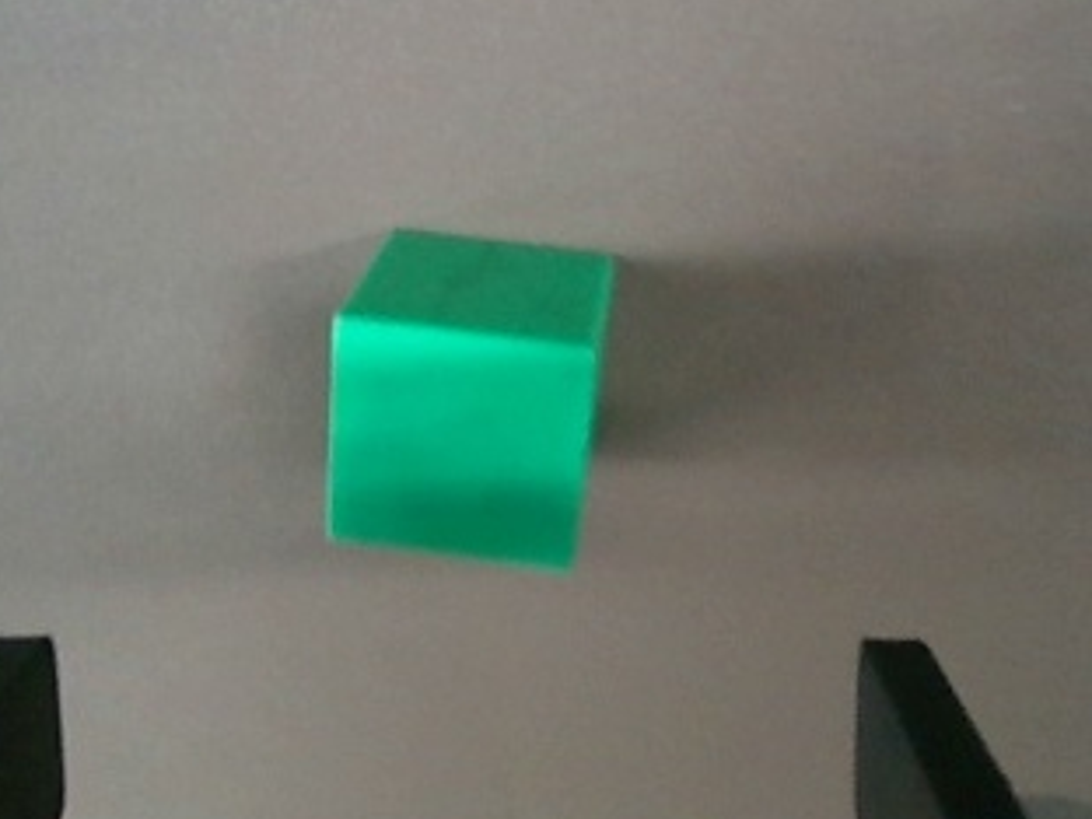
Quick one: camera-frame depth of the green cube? About 0.177 m.
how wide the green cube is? About 0.035 m.
